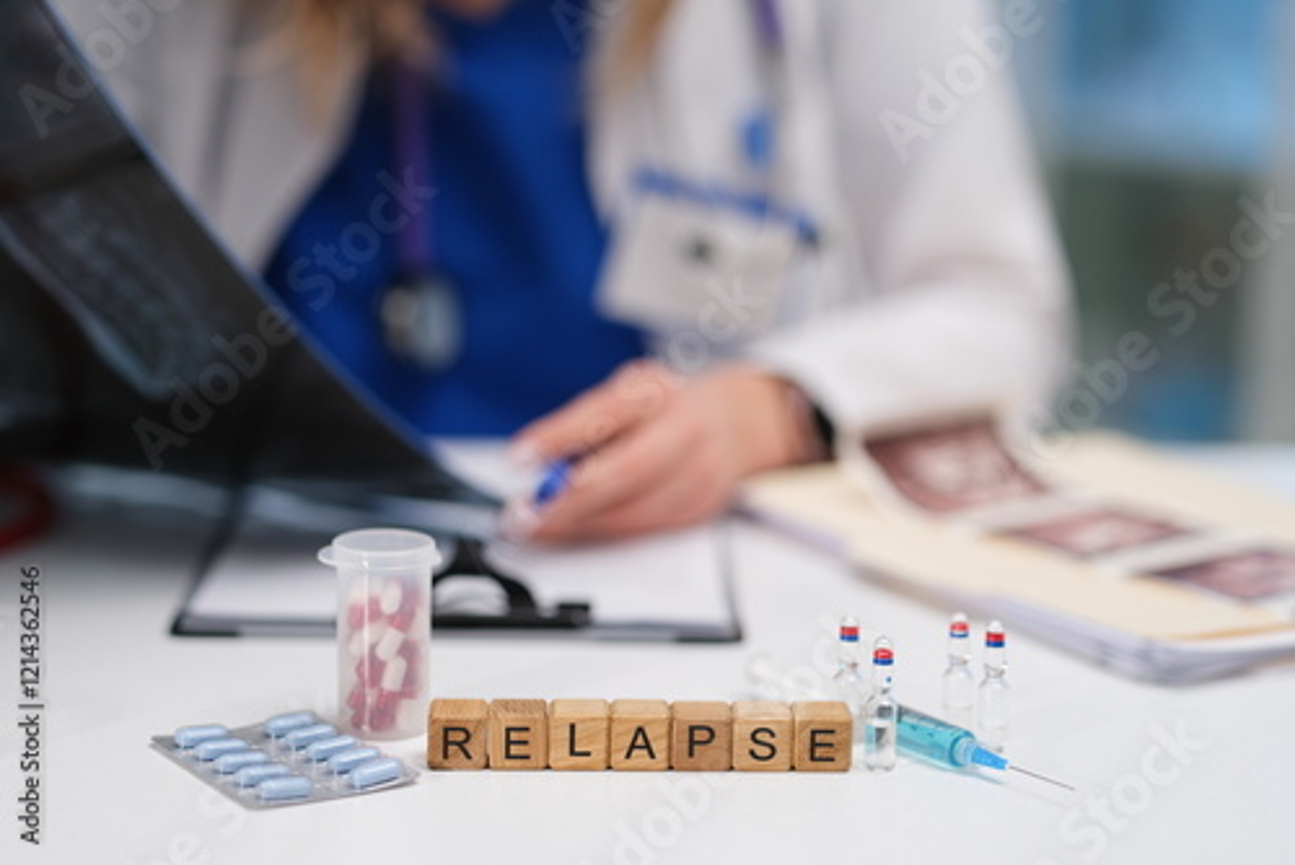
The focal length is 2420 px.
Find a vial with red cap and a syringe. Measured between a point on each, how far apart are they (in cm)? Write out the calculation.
Vial with red cap: at (881, 713), depth ≈ 64.6 cm
Syringe: at (951, 747), depth ≈ 64.2 cm
Difference across the image ≈ 2.0 cm
Depth difference = 64.6 - 64.2 = 0.4 cm
Straight-line distance = √(difference across the image² + depth difference²) = √(2.0² + 0.4²) = 2.0 cm
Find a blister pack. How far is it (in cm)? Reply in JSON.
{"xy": [283, 762], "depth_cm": 63.1}
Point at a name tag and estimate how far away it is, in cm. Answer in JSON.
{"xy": [703, 262], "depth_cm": 108.0}
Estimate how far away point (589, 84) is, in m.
1.094
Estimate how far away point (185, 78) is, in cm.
108.2
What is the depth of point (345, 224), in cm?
111.2
